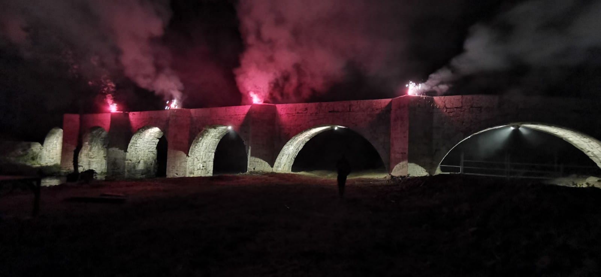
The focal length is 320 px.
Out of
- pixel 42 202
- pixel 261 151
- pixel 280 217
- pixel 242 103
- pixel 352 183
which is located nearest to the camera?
pixel 280 217

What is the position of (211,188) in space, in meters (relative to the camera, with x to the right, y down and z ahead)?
(-2.88, 1.61, 10.34)

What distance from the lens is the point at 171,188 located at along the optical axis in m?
10.2

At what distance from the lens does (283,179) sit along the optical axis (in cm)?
1296

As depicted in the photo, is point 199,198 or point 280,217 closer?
point 280,217

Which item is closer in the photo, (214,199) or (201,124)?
(214,199)

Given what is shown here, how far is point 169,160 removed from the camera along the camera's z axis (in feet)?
58.9

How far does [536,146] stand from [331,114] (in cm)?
1069

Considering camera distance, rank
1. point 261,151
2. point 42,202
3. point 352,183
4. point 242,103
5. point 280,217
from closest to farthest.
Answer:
1. point 280,217
2. point 42,202
3. point 352,183
4. point 261,151
5. point 242,103

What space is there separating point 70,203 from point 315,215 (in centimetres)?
589

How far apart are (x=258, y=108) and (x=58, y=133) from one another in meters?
21.5

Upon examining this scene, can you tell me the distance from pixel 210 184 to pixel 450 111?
29.3 ft

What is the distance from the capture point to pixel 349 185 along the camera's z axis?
10.5m

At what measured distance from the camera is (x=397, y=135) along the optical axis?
38.0 feet

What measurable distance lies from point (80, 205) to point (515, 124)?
1272 cm

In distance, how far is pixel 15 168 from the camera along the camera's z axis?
23.2 meters

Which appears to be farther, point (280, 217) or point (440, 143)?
point (440, 143)

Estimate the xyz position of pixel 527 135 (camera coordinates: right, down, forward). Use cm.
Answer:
(1141, -17, 1599)

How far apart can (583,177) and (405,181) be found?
6861 millimetres

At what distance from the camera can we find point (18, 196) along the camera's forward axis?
28.2 feet

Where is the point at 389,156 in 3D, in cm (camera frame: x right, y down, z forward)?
(339, 70, 1209)

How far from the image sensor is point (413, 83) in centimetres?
1195

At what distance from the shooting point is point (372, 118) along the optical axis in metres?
12.7
